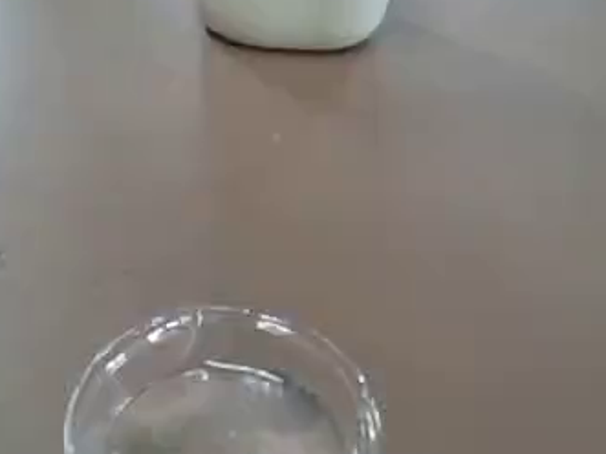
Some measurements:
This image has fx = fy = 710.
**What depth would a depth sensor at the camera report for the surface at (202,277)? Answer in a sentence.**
The depth is 0.270 meters.

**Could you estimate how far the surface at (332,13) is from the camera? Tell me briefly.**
About 0.429 meters from the camera.

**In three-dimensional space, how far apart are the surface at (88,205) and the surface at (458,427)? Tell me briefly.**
~0.176 meters

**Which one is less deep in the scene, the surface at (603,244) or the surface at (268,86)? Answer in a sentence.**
The surface at (603,244) is the nearer one.

